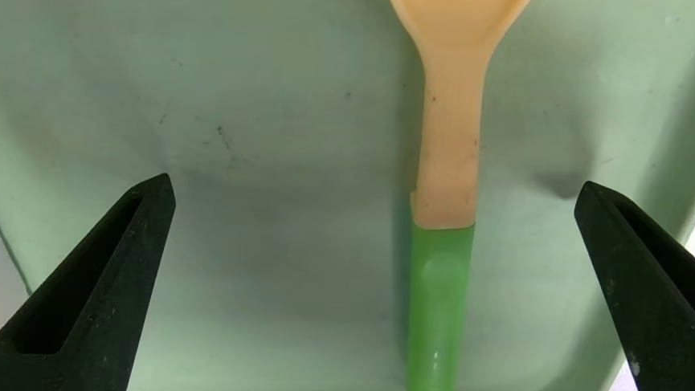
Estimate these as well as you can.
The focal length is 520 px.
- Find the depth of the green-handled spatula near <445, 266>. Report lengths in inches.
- Approximately 5 in.
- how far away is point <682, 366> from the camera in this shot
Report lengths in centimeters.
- Looks like 8 cm.
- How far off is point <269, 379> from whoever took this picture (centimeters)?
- The camera is 17 cm from point <269, 379>.
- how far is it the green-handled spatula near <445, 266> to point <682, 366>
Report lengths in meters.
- 0.06 m
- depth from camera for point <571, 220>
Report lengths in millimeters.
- Looks like 137 mm.
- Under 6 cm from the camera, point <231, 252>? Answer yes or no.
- no
